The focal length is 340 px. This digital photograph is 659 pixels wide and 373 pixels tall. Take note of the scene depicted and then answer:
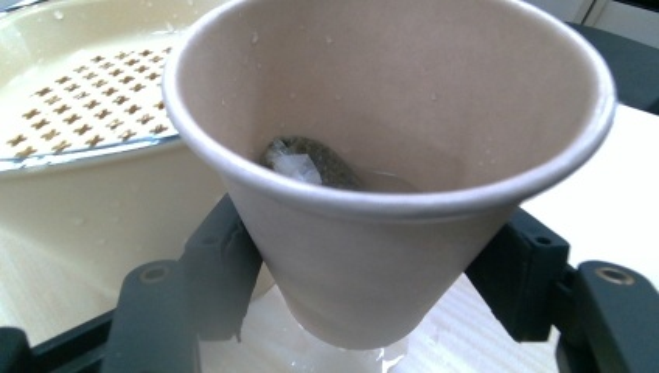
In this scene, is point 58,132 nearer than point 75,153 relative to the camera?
No

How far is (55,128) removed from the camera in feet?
0.464

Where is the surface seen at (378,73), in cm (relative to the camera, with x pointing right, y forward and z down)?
(1.3, 9.1, -3.0)

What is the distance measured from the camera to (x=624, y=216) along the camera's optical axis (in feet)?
0.782

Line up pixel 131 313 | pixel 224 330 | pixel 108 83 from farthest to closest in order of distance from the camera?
1. pixel 108 83
2. pixel 224 330
3. pixel 131 313

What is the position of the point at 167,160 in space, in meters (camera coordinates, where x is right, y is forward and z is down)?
(-0.047, 0.098, -0.007)

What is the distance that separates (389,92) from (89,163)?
0.085 metres

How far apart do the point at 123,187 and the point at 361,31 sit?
8.2cm

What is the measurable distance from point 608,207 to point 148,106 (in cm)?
30.4

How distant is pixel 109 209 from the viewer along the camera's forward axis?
10.6cm

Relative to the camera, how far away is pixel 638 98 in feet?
2.458

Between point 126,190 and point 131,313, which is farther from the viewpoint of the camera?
point 126,190

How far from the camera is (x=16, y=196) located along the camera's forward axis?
9.5 centimetres

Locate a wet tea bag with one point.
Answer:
[306,163]

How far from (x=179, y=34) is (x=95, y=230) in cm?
13.2

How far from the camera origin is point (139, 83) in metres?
0.165

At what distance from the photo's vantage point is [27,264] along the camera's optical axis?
21.3 cm

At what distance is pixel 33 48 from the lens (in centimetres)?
16.9

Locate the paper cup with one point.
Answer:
(389, 156)
